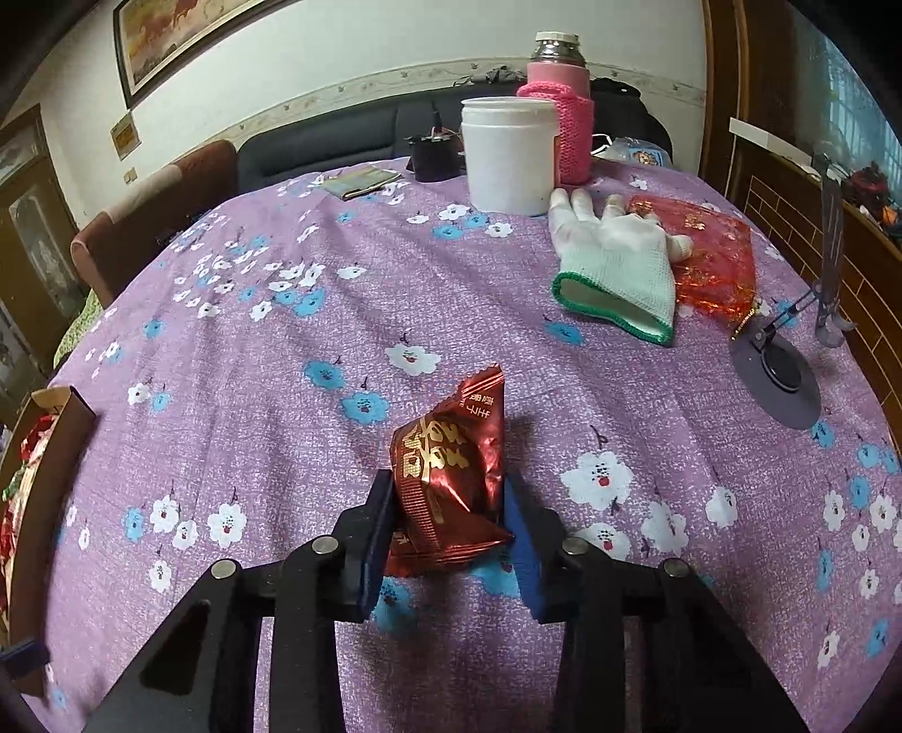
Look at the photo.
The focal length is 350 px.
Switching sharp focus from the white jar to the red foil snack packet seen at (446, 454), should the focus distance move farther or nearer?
Nearer.
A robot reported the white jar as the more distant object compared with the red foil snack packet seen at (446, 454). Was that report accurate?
Yes.
